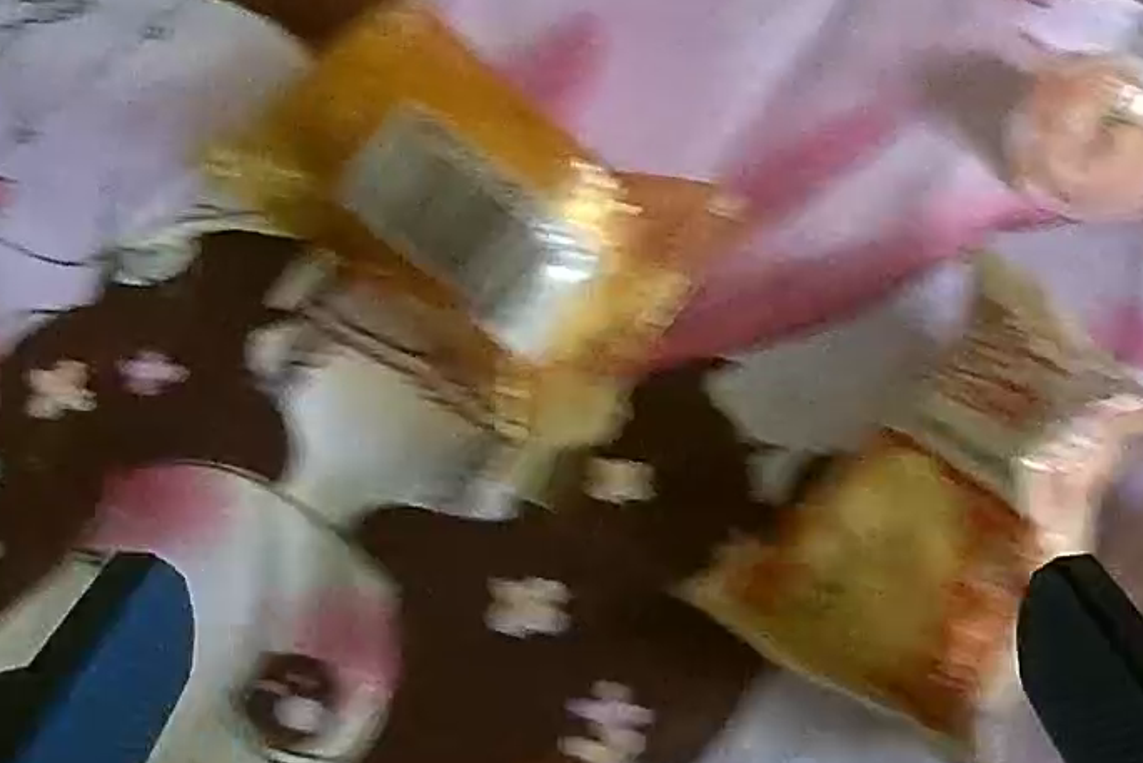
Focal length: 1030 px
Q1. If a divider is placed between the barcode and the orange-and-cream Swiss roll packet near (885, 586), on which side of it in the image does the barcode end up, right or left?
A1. left

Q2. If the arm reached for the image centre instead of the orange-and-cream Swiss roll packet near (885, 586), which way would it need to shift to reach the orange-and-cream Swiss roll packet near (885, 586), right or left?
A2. right

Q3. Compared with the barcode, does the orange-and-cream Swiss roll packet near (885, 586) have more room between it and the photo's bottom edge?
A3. no

